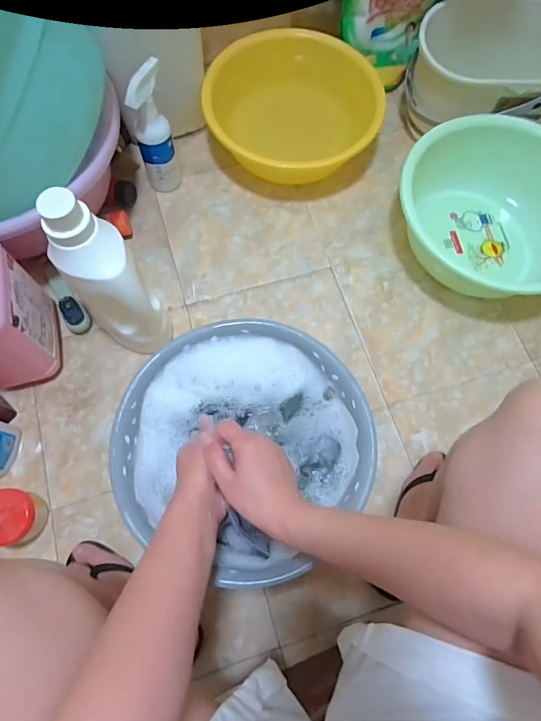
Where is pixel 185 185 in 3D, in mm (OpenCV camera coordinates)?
(-159, -327, 812)

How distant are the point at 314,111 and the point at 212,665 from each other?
875 mm

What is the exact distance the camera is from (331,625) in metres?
0.618

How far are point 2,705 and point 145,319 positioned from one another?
0.462 m

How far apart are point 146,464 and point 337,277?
0.478m

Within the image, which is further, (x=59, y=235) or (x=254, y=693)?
(x=59, y=235)

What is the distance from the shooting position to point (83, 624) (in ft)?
1.023

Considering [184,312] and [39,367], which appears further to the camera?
[184,312]

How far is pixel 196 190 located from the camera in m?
0.812

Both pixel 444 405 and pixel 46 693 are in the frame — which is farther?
pixel 444 405

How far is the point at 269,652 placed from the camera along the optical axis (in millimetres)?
590

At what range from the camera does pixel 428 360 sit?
2.467 feet

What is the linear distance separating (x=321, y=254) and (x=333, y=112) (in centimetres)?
24.2

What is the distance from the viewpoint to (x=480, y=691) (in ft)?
1.048

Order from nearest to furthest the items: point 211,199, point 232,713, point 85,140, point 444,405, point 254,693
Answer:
point 232,713
point 254,693
point 85,140
point 444,405
point 211,199

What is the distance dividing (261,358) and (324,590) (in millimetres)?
363

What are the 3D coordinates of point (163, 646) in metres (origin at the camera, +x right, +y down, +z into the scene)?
(-0.072, 0.194, 0.294)

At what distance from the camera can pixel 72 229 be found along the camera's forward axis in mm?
509

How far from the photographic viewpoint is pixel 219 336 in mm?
532

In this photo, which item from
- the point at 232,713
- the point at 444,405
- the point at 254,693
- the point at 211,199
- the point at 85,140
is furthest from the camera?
the point at 211,199

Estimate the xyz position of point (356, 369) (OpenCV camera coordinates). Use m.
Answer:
(0.148, 0.016, 0.747)

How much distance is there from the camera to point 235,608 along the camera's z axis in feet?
1.984

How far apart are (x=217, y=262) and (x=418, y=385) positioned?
0.415 metres
